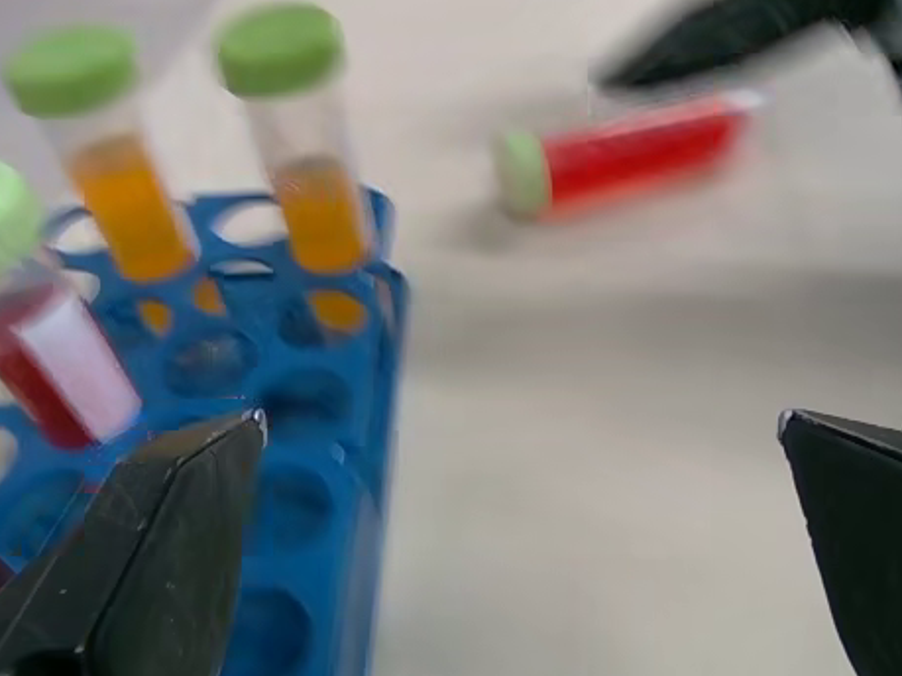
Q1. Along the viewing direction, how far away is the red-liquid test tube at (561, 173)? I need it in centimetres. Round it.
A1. 32 cm from the camera.

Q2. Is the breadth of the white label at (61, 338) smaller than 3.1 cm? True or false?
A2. True.

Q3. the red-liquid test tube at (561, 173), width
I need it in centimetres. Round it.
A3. 3 cm, roughly.

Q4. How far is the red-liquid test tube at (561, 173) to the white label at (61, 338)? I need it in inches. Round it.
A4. That's roughly 8 in.

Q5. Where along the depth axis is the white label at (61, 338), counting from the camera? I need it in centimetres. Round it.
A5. Looks like 19 cm.

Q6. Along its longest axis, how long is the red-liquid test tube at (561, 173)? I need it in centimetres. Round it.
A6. Approximately 11 cm.

